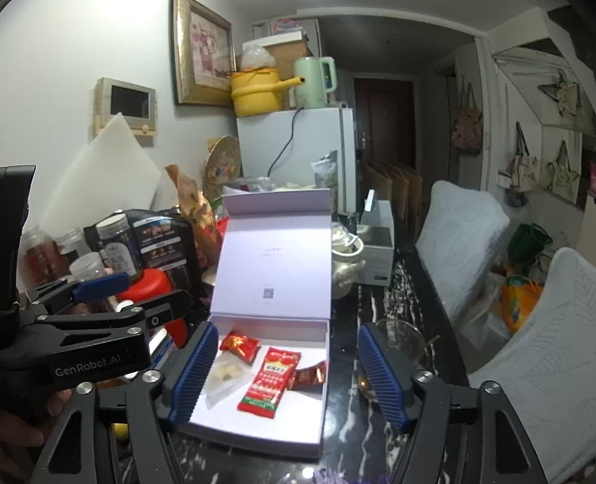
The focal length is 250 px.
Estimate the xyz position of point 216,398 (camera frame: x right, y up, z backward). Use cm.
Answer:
(-12.6, -24.3, -32.2)

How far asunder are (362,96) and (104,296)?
3998 millimetres

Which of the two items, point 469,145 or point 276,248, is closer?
point 276,248

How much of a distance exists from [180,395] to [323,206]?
0.458 metres

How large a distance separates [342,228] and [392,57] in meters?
2.922

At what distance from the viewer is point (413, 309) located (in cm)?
49.0

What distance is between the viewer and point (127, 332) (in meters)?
0.090

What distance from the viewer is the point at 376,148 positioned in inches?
140.24

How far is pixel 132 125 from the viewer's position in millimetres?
501

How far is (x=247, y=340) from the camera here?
0.409m

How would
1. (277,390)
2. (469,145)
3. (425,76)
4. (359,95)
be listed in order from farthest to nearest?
(359,95) → (425,76) → (469,145) → (277,390)

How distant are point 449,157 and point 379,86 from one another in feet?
5.084

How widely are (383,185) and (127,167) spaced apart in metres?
1.023

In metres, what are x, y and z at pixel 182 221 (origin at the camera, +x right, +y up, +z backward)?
(-0.233, 0.044, -0.469)

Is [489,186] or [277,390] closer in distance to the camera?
[277,390]

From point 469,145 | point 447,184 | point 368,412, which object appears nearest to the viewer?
point 368,412

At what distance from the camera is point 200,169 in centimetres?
90.0

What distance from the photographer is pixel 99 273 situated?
0.288 m

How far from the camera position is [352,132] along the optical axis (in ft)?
3.155

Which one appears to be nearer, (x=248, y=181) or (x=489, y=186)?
(x=248, y=181)

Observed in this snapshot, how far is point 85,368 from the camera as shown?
0.069 metres

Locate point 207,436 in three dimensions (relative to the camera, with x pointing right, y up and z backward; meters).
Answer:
(-0.123, -0.265, -0.250)

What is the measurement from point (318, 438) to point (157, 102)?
2.828ft
